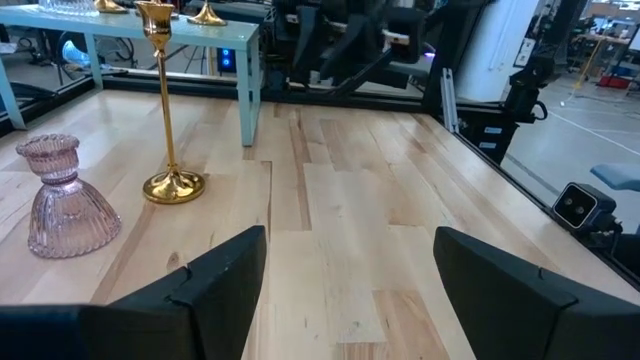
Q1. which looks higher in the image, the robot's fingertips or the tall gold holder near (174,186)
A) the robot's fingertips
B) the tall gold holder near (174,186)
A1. B)

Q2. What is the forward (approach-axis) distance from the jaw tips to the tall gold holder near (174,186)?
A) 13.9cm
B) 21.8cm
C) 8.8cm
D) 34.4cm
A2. B)

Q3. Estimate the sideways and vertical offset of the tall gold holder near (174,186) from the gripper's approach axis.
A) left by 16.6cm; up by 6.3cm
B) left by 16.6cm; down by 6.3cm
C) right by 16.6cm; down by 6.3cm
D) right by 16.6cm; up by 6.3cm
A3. B)

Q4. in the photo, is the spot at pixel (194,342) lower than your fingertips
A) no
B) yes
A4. B)

